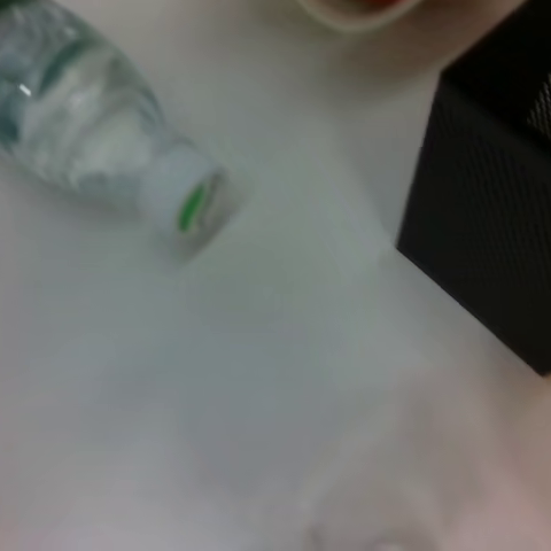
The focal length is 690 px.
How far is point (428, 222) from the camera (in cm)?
22.2
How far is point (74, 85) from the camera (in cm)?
24.1
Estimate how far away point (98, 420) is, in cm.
25.2
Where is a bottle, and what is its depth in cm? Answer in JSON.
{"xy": [68, 115], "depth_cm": 24.8}
